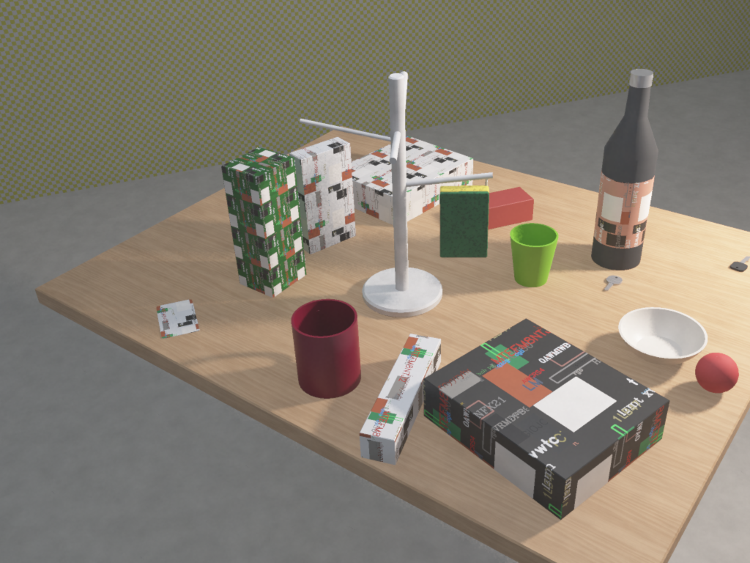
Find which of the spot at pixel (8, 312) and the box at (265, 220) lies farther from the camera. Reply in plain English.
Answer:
The spot at pixel (8, 312), it's more distant.
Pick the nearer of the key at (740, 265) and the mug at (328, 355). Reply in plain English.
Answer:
The mug.
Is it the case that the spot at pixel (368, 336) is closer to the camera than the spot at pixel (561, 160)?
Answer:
Yes.
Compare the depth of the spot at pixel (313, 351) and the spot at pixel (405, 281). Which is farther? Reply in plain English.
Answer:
It's the spot at pixel (405, 281).
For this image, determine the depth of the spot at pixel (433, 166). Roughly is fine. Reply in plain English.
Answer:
I'd estimate 1.46 meters.
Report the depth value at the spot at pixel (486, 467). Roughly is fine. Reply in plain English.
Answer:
Maybe 0.92 meters.
